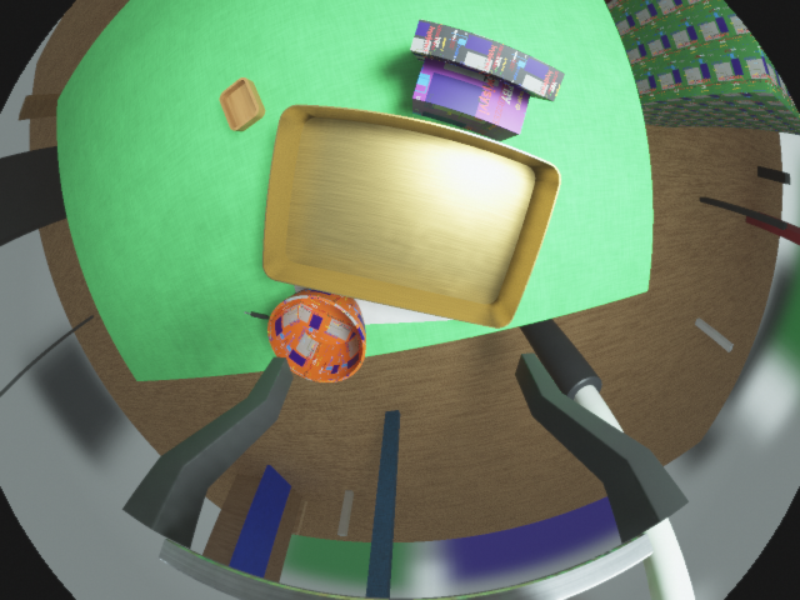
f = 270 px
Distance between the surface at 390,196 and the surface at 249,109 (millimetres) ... 243
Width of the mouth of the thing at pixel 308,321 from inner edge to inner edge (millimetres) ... 128
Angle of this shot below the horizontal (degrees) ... 65
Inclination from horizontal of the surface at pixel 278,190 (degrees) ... 90
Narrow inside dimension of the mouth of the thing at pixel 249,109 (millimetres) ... 43
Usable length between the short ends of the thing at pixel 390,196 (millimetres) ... 310
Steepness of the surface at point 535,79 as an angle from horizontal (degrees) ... 20
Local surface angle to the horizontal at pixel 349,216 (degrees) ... 0
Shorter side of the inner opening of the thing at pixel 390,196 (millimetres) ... 203
